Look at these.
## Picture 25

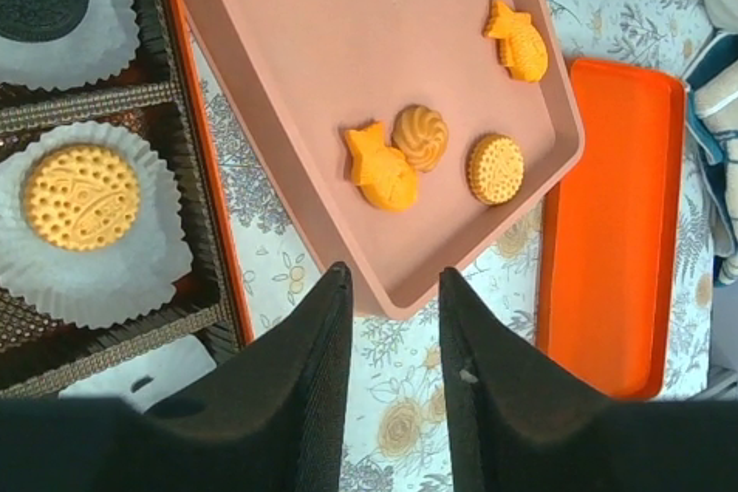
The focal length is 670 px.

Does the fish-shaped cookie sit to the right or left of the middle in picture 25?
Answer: right
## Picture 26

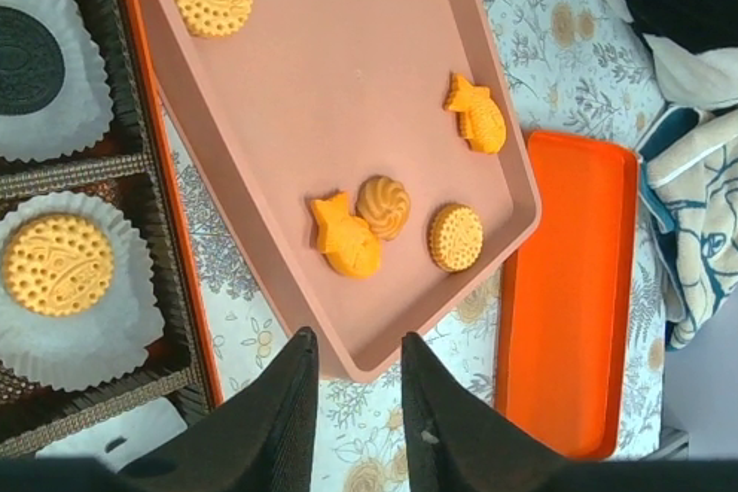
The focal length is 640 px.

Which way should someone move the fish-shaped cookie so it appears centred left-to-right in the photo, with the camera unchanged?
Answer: left
